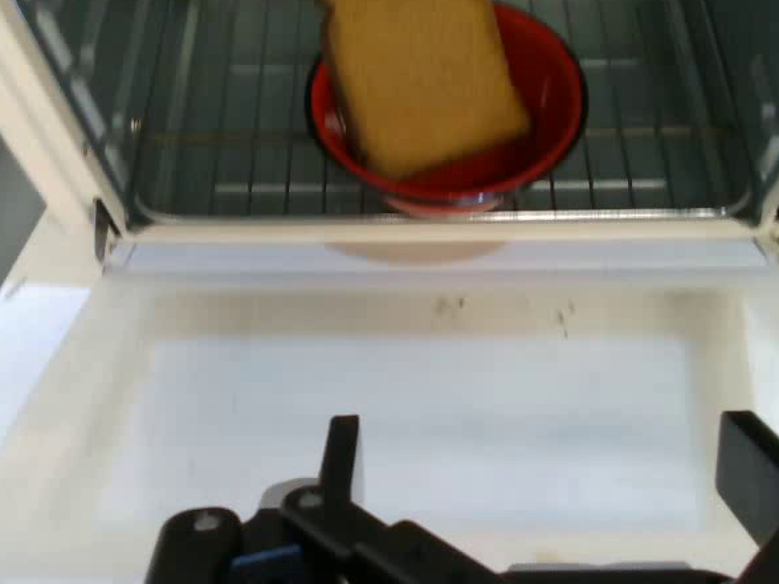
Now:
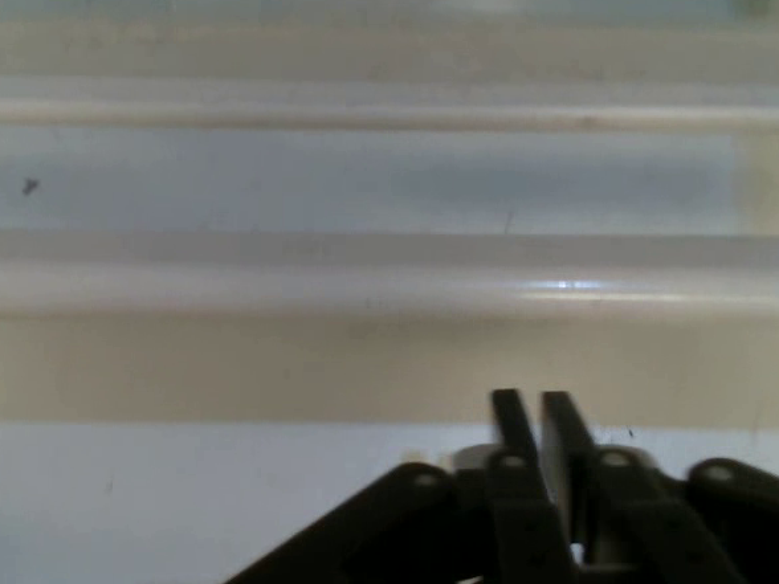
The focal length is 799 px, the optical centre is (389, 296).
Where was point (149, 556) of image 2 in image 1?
out of view
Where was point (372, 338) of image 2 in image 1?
out of view
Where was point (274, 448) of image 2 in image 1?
out of view
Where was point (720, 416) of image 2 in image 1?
out of view
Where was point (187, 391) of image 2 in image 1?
out of view
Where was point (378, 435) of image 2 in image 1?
out of view
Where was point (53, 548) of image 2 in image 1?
out of view
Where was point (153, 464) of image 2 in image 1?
out of view
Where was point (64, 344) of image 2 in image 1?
out of view
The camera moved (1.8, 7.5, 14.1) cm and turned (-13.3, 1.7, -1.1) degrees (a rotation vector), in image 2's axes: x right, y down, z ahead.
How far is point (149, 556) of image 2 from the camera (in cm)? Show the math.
Same point in image 1: out of view, so can't triangulate
Estimated depth ~ 28.2 cm
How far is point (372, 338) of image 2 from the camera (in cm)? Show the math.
Same point in image 1: out of view, so can't triangulate
Estimated depth ~ 30.5 cm
